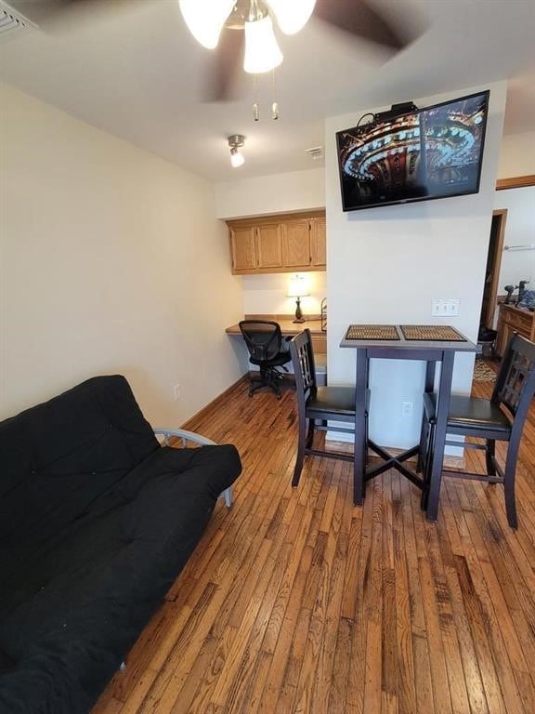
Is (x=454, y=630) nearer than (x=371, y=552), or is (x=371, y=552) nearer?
(x=454, y=630)

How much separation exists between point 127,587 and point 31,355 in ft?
4.41

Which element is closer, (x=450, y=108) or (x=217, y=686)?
(x=217, y=686)

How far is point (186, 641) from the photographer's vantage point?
1.37m

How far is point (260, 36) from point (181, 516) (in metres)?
1.86

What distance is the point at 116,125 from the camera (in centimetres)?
216

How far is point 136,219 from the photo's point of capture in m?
2.52

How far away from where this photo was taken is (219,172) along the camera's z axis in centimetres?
329

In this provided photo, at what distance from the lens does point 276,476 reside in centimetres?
243

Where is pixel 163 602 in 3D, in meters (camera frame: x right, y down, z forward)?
(-0.50, 1.17, 1.53)

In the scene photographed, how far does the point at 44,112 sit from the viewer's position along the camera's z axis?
1.83m

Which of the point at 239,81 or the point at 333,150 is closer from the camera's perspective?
the point at 239,81

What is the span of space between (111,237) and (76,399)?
1190mm

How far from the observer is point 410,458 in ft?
8.21

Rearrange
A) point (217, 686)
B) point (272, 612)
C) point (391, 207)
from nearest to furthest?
point (217, 686) → point (272, 612) → point (391, 207)

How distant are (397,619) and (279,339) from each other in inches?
105

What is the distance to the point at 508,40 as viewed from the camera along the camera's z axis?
1.50m

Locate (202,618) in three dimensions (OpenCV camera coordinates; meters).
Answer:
(-0.30, 1.18, 1.45)

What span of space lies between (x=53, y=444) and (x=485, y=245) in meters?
2.83

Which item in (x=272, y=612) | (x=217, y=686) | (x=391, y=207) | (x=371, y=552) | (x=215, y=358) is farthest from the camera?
(x=215, y=358)

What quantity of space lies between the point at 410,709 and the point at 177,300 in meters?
2.96

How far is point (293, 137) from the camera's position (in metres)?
2.48

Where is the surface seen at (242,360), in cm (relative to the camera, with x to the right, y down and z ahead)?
(-35, 5, 457)
